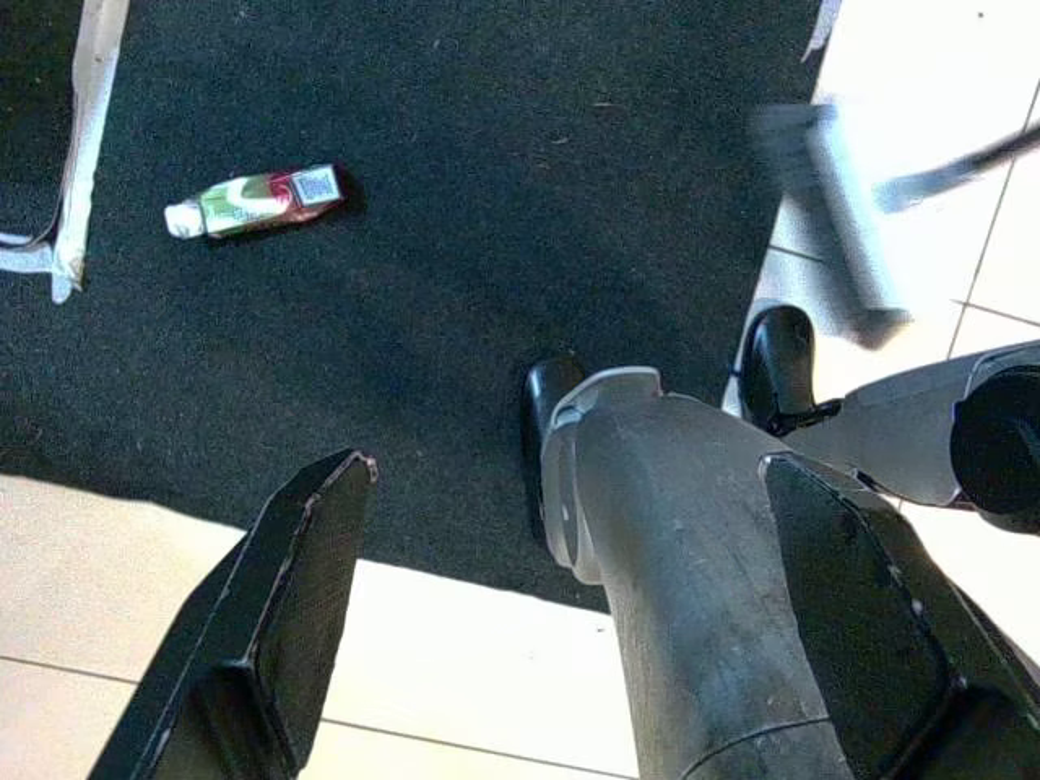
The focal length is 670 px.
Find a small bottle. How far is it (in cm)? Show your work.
Location: (252, 199)
Opposite edges: (164, 220), (340, 186)
Apparent size = sqrt((340 - 164)^2 + (220 - 186)^2) = 179 px
True size: about 16.3 cm
Distance from the camera = focal length * true size / apparent size = 670 * 16.3 / 179 = 61.0 cm
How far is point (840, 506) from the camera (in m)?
0.088
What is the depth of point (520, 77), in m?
0.616
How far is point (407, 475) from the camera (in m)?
0.641
